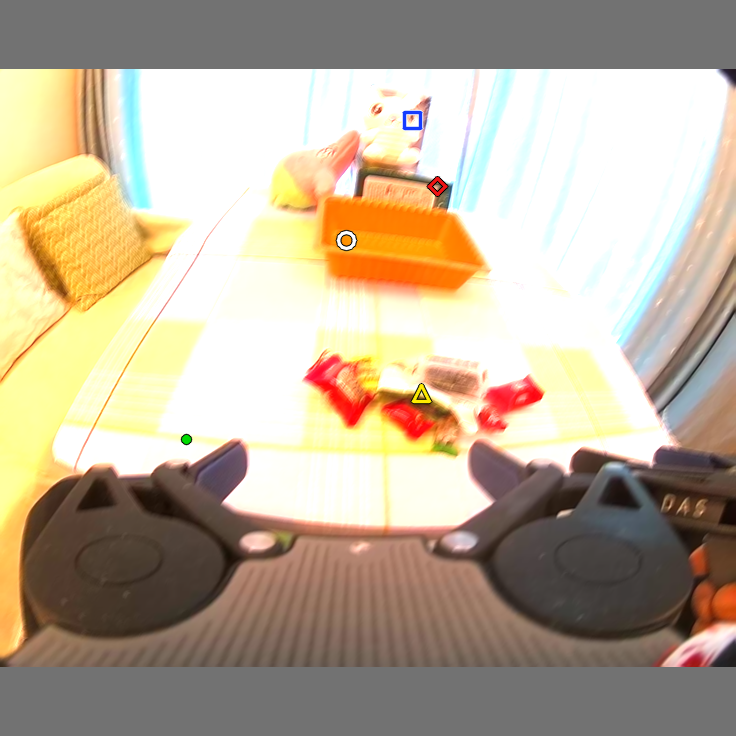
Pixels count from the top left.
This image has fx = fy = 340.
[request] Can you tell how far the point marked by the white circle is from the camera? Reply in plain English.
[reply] 0.606 meters from the camera.
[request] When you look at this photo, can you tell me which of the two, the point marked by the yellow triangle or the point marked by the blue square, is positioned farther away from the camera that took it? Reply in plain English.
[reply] The point marked by the blue square.
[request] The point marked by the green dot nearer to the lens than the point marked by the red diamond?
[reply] yes
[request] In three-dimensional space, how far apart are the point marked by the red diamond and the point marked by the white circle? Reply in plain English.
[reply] Best guess: 0.233 meters.
